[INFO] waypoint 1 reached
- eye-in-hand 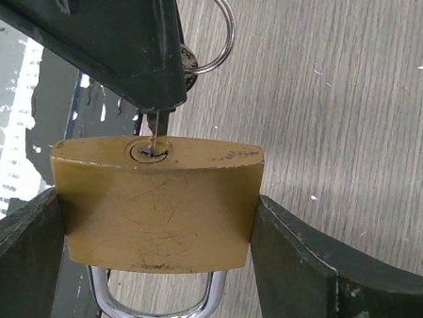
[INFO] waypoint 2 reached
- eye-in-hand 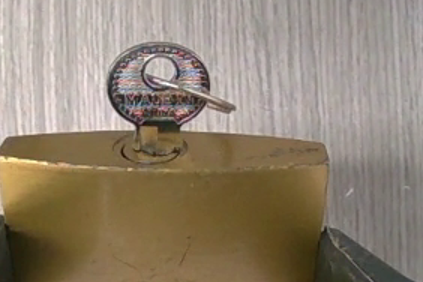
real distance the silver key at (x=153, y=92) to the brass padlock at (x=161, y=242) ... 3.0 cm
